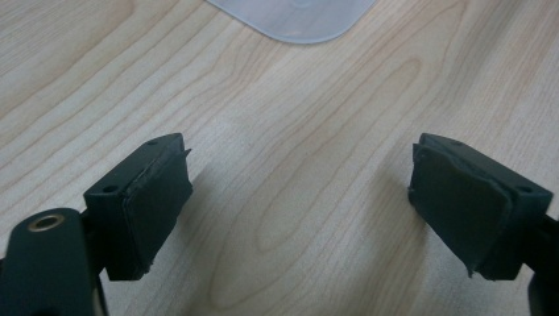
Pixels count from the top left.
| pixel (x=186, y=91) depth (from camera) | 12.0 cm. |
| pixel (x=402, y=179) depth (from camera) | 10.6 cm. |
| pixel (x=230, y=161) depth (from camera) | 10.8 cm. |
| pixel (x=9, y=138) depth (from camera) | 11.2 cm. |
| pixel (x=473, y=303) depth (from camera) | 9.0 cm. |
